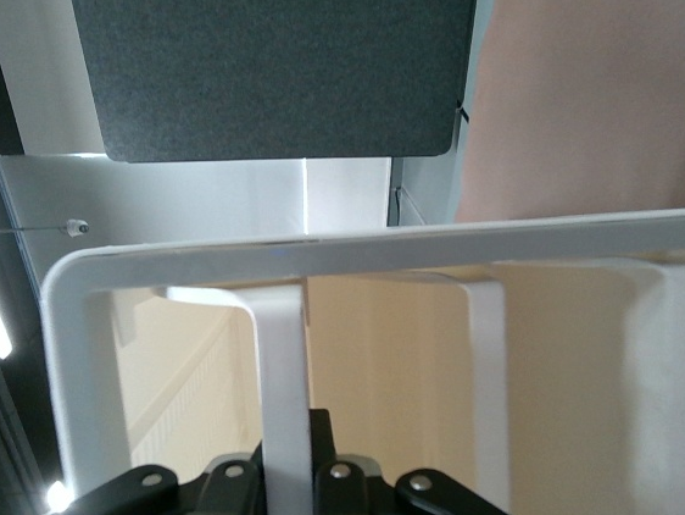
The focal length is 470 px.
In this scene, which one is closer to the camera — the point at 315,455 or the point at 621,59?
the point at 315,455

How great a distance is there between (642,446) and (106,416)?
0.640 ft

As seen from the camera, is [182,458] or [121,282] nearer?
[121,282]

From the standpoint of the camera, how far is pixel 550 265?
181 mm

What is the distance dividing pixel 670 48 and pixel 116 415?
13.59 inches

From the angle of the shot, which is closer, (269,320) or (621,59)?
(269,320)

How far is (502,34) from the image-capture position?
50.0 cm

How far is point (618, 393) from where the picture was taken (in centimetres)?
18.7

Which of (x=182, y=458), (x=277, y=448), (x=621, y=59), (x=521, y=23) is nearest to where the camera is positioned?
(x=277, y=448)

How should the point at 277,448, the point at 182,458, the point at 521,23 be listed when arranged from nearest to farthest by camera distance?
the point at 277,448, the point at 182,458, the point at 521,23

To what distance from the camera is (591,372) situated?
0.188m

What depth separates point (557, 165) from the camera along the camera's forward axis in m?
0.402

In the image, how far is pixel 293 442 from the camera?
0.124 metres

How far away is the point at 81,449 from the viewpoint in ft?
0.463

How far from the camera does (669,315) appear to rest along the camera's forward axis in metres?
0.164

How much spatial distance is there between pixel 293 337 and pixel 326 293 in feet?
0.337

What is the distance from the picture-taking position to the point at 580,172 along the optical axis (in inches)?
14.61

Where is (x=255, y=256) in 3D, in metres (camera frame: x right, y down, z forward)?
(-0.026, 0.000, 0.143)

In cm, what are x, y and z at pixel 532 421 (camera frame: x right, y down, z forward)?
(7.7, 6.6, 19.0)

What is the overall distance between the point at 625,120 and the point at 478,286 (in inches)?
9.43

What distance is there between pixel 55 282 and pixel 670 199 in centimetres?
31.8

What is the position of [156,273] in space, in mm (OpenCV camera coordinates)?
(-56, 5, 140)
